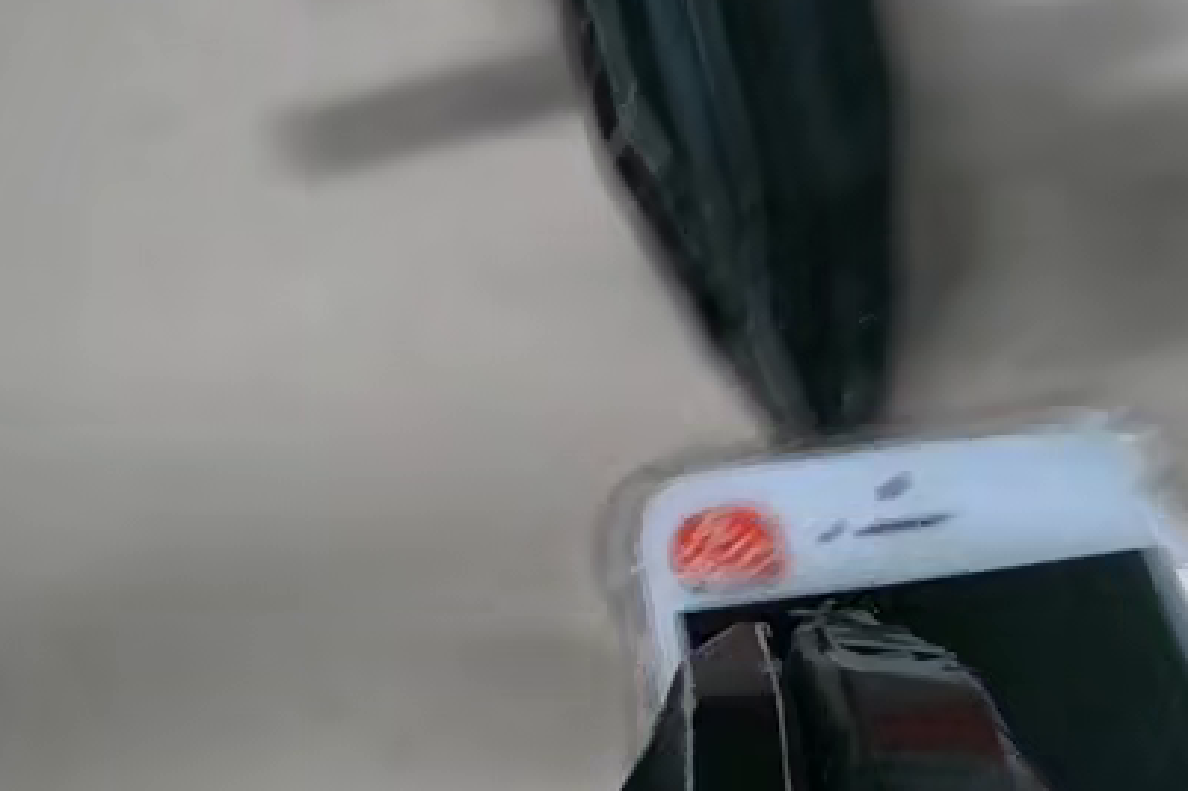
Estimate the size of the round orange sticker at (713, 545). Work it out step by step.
Actual span: about 1.1 cm
Edges: (671, 545), (783, 545)
Span in pixels = 783 - 671 = 112 px
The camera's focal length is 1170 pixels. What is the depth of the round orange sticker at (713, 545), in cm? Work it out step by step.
Distance = focal length * actual span / span in pixels = 1170 * 1.1 / 112 = 11.5 cm
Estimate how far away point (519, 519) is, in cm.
12.3
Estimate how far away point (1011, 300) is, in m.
0.135
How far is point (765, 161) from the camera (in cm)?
11.6
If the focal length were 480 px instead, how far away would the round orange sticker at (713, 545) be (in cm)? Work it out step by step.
Distance = focal length * actual span / span in pixels = 480 * 1.1 / 112 = 4.7 cm
